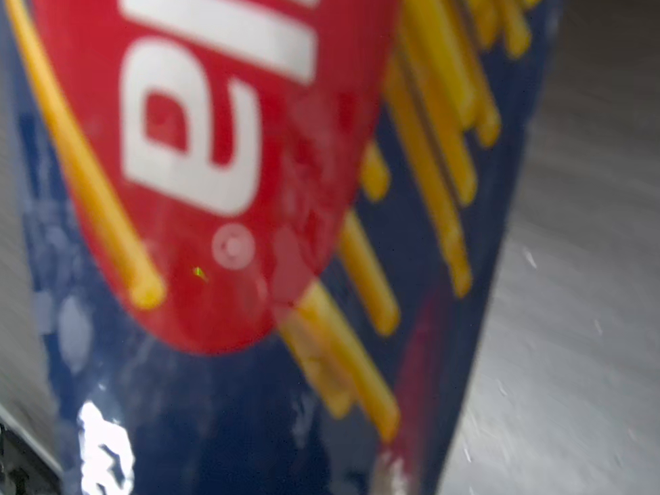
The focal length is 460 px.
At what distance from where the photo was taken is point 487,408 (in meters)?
0.199

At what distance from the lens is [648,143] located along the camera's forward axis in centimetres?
16.4

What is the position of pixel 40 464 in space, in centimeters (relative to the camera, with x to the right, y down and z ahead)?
(-25.4, 17.8, 35.5)

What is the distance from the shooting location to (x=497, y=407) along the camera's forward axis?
19.7cm

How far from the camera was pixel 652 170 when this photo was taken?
16.5 cm

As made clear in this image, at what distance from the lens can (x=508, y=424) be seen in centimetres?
19.7

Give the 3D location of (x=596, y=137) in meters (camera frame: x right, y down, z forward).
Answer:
(0.084, -0.033, 0.169)

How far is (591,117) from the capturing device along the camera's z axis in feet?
0.552

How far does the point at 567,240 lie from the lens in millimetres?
177

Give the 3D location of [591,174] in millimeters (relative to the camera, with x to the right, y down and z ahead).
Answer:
(84, -22, 171)

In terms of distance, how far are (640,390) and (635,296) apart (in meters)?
0.031

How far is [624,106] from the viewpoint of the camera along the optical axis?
164 mm

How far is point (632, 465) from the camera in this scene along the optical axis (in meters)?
0.183
